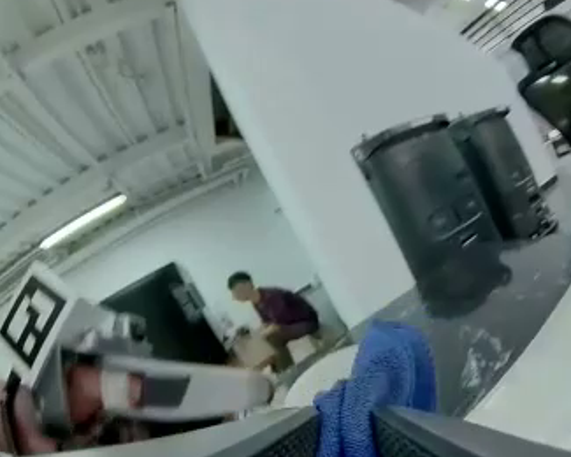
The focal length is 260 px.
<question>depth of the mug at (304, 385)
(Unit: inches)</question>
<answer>7 in.</answer>
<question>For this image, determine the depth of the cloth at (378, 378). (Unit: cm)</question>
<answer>9 cm.</answer>
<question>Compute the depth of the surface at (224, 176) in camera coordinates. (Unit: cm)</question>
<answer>407 cm.</answer>
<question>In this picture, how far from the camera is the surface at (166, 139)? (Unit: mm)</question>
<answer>2919 mm.</answer>
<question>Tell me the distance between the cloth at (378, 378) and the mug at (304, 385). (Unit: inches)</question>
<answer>4 in.</answer>
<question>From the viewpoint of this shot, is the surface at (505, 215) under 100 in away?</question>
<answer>Yes.</answer>
